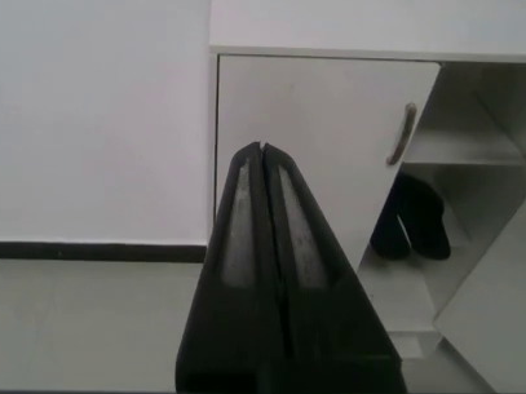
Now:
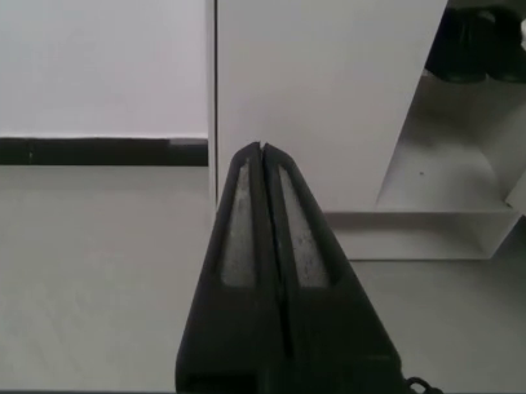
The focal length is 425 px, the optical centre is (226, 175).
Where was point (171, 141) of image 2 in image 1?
[175, 246]
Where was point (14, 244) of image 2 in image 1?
[51, 338]
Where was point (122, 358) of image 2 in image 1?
out of view
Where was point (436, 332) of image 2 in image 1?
out of view
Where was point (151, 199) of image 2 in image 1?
[159, 295]
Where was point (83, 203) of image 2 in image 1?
[104, 298]
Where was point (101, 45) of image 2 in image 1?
[123, 186]
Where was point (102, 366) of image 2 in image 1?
out of view
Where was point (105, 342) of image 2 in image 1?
out of view
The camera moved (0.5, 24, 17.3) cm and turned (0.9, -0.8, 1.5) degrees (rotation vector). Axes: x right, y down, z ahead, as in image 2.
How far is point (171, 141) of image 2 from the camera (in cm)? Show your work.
Same point in image 1: (175, 246)
Lens distortion: small
Corrected for the turn = (175, 246) rotated by (-0.9, 0.8, -1.5) degrees = (183, 254)
Shift in y = 254 − 141 = 113 px
Pixels from centre = 254 − 175 = 79 px
Depth = (focal length × move down − pixels from centre × move ahead) / shift = (425 × 24 − 79 × 17.3) / 113 = (10200 − 1366.7) / 113 = 8833.3 / 113 = 78.2 cm
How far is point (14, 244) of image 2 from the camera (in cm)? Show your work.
Same point in image 1: (51, 338)
Lens distortion: small
Corrected for the turn = (51, 338) rotated by (-0.9, 0.8, -1.5) degrees = (61, 349)
Shift in y = 349 − 244 = 105 px
Pixels from centre = 349 − 175 = 174 px
Depth = (focal length × move down − pixels from centre × move ahead) / shift = (425 × 24 − 174 × 17.3) / 105 = (10200 − 3010.2) / 105 = 7189.8 / 105 = 68.5 cm
